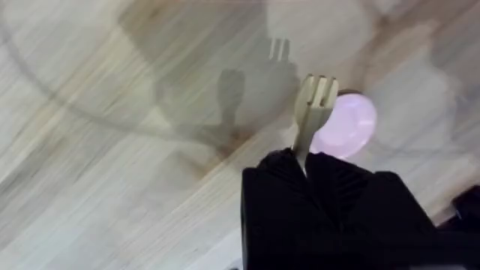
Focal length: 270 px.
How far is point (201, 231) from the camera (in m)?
0.34
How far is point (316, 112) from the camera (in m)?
0.19
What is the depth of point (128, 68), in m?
0.23
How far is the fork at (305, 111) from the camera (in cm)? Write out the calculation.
Physical size ≈ 2.4 cm
Edge pixels: (294, 108), (327, 119)
Size in the image = √((327 − 294)² + (119 − 108)²) = 35 px
Distance from the camera = focal length × physical size / size in the image = 270 × 2.4 / 35 = 18.5 cm
